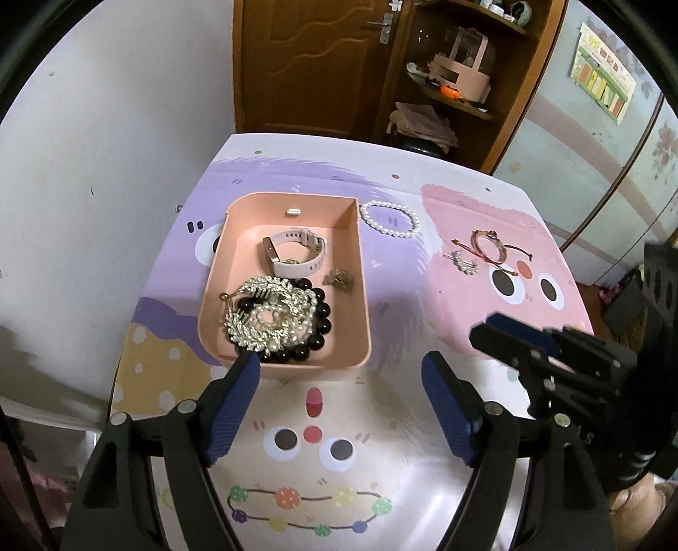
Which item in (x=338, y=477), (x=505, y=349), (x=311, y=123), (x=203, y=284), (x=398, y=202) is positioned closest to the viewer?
(x=505, y=349)

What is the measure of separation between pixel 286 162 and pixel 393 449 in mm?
398

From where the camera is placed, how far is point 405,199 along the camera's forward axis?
0.360 m

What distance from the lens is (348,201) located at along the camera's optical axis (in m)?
0.269

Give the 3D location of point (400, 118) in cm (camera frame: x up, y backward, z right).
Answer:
(83.8, -106.8, 31.2)

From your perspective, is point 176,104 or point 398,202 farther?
point 176,104

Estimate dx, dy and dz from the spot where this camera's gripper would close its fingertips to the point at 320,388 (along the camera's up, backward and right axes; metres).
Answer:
(-0.049, -0.076, -0.014)

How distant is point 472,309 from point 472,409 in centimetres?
23.0

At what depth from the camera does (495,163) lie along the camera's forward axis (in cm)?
80.3

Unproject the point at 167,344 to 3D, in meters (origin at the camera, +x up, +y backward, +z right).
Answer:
(-0.053, -0.202, -0.158)

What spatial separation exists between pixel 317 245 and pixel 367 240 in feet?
0.226

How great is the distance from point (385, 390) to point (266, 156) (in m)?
0.376

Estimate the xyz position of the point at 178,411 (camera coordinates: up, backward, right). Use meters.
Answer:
(-0.041, -0.068, -0.053)

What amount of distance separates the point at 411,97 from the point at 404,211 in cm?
128.5

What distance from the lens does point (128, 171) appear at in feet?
1.936

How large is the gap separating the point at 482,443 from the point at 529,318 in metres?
0.305

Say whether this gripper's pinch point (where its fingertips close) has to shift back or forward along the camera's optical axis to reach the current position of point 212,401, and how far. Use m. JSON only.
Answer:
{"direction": "back", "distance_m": 0.054}

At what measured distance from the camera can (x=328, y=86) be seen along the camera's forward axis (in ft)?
3.741

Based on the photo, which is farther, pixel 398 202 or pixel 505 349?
pixel 398 202

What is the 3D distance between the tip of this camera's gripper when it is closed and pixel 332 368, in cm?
5.0

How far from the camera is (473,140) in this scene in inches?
34.25

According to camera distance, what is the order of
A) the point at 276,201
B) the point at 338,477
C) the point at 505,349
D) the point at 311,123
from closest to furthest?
the point at 505,349 < the point at 338,477 < the point at 276,201 < the point at 311,123

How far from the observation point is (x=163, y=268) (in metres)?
0.243

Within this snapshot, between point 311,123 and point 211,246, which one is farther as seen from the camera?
point 311,123

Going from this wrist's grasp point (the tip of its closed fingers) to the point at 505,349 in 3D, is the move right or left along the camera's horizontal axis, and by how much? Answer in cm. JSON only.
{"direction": "right", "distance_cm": 10.0}

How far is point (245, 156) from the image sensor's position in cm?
37.0

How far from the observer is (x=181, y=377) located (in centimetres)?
19.0
